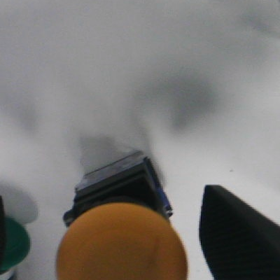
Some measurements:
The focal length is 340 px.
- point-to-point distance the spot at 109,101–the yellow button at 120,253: 9 cm
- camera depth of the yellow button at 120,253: 10 cm
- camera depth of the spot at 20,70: 17 cm
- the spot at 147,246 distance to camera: 10 cm
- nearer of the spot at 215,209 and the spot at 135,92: The spot at 215,209
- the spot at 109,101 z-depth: 17 cm
